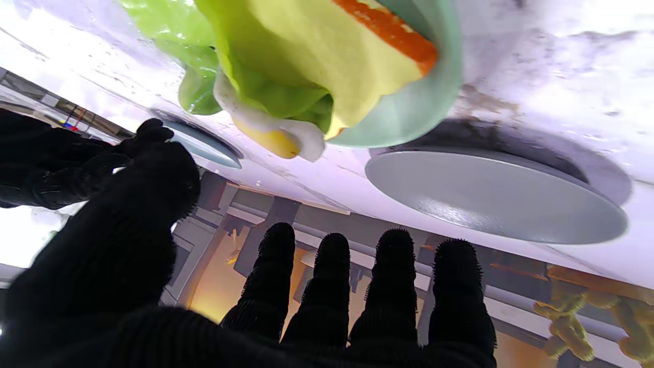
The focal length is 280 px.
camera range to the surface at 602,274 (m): 0.340
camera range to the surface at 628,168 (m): 0.147
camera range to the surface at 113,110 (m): 0.583
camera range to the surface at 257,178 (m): 0.728
